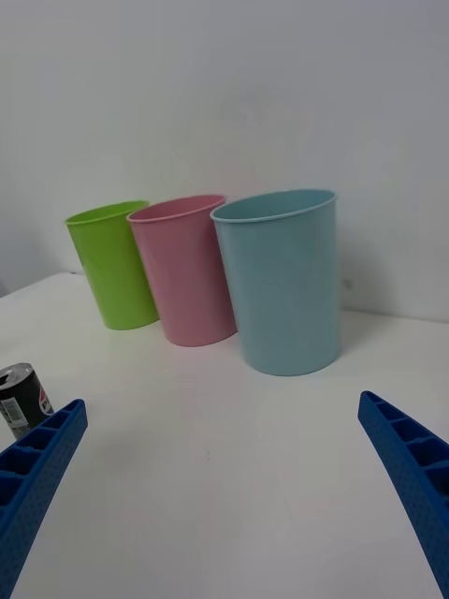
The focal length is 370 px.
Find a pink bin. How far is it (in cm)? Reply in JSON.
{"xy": [185, 272], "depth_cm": 56.6}
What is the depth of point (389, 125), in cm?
47.5
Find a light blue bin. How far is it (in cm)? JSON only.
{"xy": [285, 282], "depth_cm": 44.3}
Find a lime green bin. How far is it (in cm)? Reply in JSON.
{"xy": [114, 267], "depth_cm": 67.5}
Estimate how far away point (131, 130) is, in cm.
74.7
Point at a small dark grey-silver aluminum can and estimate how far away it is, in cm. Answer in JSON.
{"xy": [22, 400], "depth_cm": 42.8}
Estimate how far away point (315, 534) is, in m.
0.306
